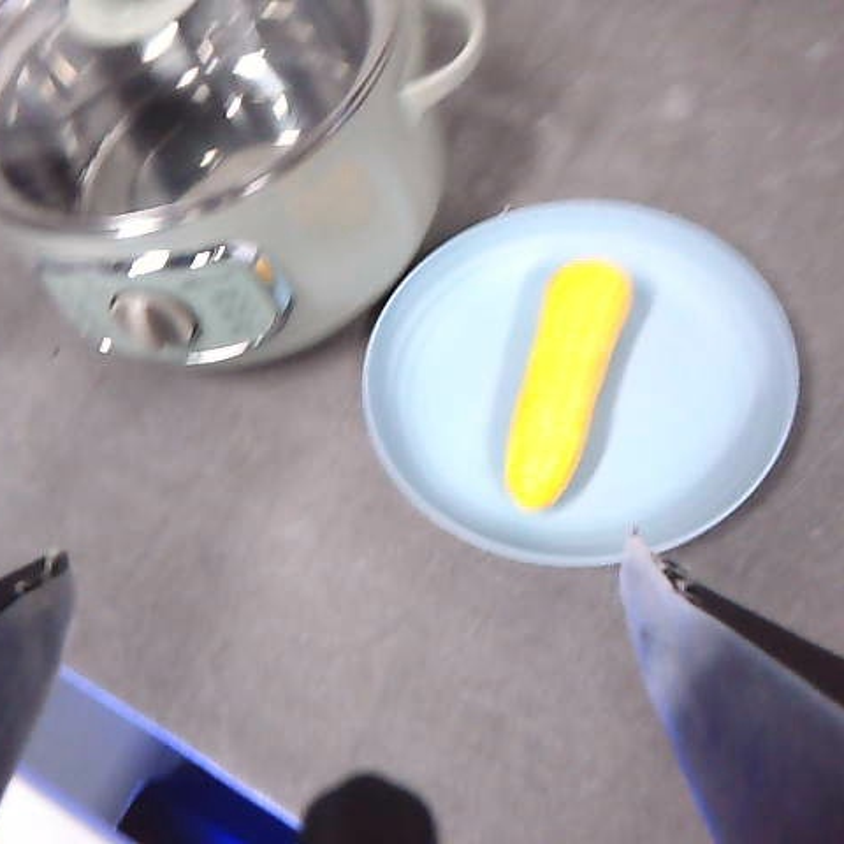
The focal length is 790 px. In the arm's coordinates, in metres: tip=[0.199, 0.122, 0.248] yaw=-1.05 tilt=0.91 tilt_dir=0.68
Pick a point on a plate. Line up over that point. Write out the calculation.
Plate: at (711, 315)
Spot straight below the gripper: (466, 761)
Error right in the image ≈ 0.137 m
Error up in the image ≈ 0.201 m
Image right, in the arm's axes = (cos(yaw), sin(yaw)) = (cos(-1.05), sin(-1.05)) = (0.498, -0.867)
Image up, in the arm's axes = (-sin(yaw), cos(yaw)) = (0.867, 0.498)
Move = error right · image right + error up · image up = 0.137 · (0.498, -0.867) + 0.201 · (0.867, 0.498) = (0.242, -0.019) m
New position = tip + move = (0.199, 0.122) + (0.242, -0.019) = (0.441, 0.103) m
Length of the move = √(0.242² + (-0.019)²) = 0.243 m
Already lined up (within 0.02 m)? 0.243 ≥ 0.02, so no
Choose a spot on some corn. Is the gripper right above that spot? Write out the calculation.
Corn: at (565, 403)
Spot straight below the gripper: (466, 761)
Error right in the image ≈ 0.058 m
Error up in the image ≈ 0.144 m
Image right, in the arm's axes = (cos(yaw), sin(yaw)) = (cos(-1.05), sin(-1.05)) = (0.498, -0.867)
Image up, in the arm's axes = (-sin(yaw), cos(yaw)) = (0.867, 0.498)
Move = error right · image right + error up · image up = 0.058 · (0.498, -0.867) + 0.144 · (0.867, 0.498) = (0.154, 0.021) m
New position = tip + move = (0.199, 0.122) + (0.154, 0.021) = (0.353, 0.143) m
Length of the move = √(0.154² + 0.021²) = 0.155 m
Lined up (within 0.02 m)? 0.155 ≥ 0.02, so no
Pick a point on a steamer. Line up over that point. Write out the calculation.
Steamer: at (218, 159)
Spot straight below the gripper: (466, 761)
Error right in the image ≈ -0.128 m
Error up in the image ≈ 0.344 m
Image right, in the arm's axes = (cos(yaw), sin(yaw)) = (cos(-1.05), sin(-1.05)) = (0.498, -0.867)
Image up, in the arm's axes = (-sin(yaw), cos(yaw)) = (0.867, 0.498)
Move = error right · image right + error up · image up = -0.128 · (0.498, -0.867) + 0.344 · (0.867, 0.498) = (0.235, 0.282) m
New position = tip + move = (0.199, 0.122) + (0.235, 0.282) = (0.434, 0.404) m
Length of the move = √(0.235² + 0.282²) = 0.367 m
Already lined up (within 0.02 m)? 0.367 ≥ 0.02, so no
